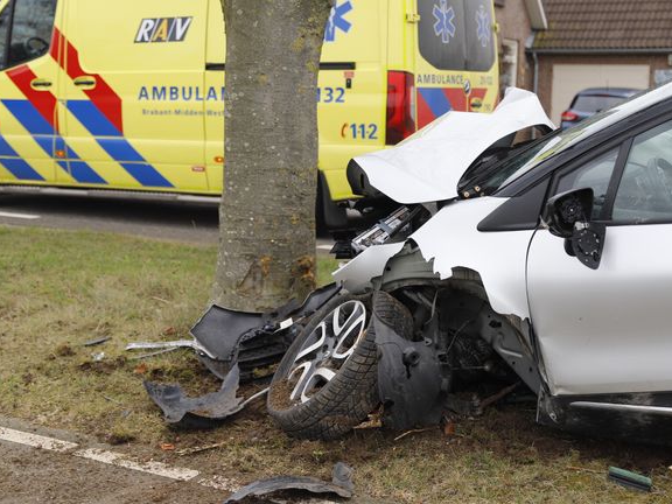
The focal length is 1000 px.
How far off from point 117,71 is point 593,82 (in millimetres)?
20367

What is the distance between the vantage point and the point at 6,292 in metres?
6.67

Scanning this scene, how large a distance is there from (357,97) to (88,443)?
515cm

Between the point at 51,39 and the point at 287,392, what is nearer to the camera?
the point at 287,392

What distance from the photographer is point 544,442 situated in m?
4.12

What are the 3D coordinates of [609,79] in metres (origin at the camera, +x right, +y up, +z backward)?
(7.57, 4.76, -27.49)

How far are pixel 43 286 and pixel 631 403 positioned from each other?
4.44 meters

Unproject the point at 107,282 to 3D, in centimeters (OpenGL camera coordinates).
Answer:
(-155, -21, -687)

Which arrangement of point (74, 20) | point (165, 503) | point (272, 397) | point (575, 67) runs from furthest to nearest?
point (575, 67) → point (74, 20) → point (272, 397) → point (165, 503)

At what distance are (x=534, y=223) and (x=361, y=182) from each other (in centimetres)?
120

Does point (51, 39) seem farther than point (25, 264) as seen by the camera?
Yes

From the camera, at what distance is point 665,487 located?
370 centimetres

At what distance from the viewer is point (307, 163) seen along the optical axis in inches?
207

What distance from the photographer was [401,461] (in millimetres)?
3994

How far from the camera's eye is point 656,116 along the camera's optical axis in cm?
373

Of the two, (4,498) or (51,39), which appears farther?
(51,39)

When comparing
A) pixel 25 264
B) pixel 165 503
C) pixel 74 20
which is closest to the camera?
pixel 165 503

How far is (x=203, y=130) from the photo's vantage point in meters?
9.62

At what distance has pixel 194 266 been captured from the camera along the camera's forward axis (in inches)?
301

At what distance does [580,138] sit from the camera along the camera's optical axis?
397 centimetres

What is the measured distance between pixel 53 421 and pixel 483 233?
2.17m

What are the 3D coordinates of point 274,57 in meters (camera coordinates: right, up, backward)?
(-0.31, 0.98, -5.08)

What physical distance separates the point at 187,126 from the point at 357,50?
6.34ft
